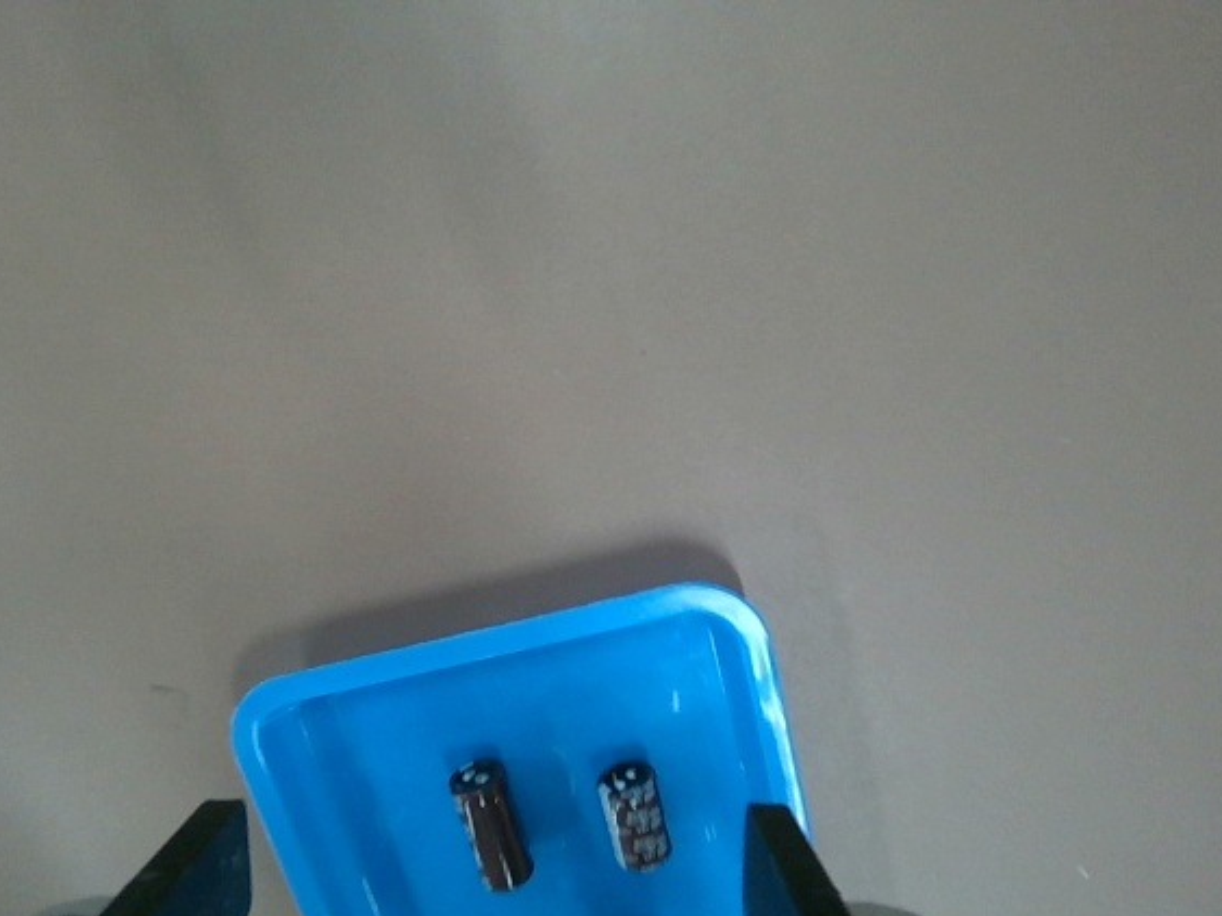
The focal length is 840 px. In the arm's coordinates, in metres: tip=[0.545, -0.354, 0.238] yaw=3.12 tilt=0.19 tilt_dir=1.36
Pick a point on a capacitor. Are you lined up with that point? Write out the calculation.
Capacitor: at (482, 782)
Spot straight below the gripper: (545, 520)
Offset right in the image ≈ -0.033 m
Offset up in the image ≈ -0.129 m
Image right, in the arm's axes = (cos(yaw), sin(yaw)) = (cos(3.12), sin(3.12)) = (-1.000, 0.022)
Image up, in the arm's axes = (-sin(yaw), cos(yaw)) = (-0.022, -1.000)
Move = offset right · image right + offset up · image up = -0.033 · (-1.000, 0.022) + (-0.129) · (-0.022, -1.000) = (0.036, 0.128) m
New position = tip + move = (0.545, -0.354) + (0.036, 0.128) = (0.581, -0.226) m
Distance to move = √(0.036² + 0.128²) = 0.133 m
Lined up (within 0.02 m)? 0.133 ≥ 0.02, so no
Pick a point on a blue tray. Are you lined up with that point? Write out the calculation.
Blue tray: at (660, 678)
Spot straight below the gripper: (545, 520)
Offset right in the image ≈ 0.056 m
Offset up in the image ≈ -0.082 m
Image right, in the arm's axes = (cos(yaw), sin(yaw)) = (cos(3.12), sin(3.12)) = (-1.000, 0.022)
Image up, in the arm's axes = (-sin(yaw), cos(yaw)) = (-0.022, -1.000)
Move = offset right · image right + offset up · image up = 0.056 · (-1.000, 0.022) + (-0.082) · (-0.022, -1.000) = (-0.054, 0.083) m
New position = tip + move = (0.545, -0.354) + (-0.054, 0.083) = (0.491, -0.271) m
Distance to move = √((-0.054)² + 0.083²) = 0.099 m
Lined up (within 0.02 m)? 0.099 ≥ 0.02, so no
